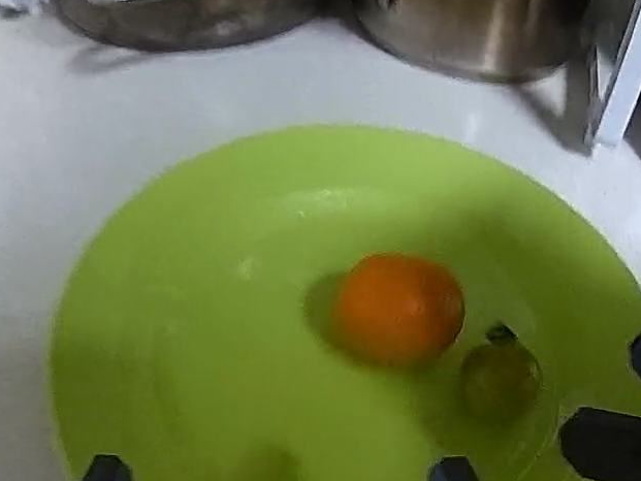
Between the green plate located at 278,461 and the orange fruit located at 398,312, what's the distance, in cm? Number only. 6.1
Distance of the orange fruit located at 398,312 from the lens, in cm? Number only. 20.1
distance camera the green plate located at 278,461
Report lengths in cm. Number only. 19.6
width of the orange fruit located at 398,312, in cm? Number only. 4.3
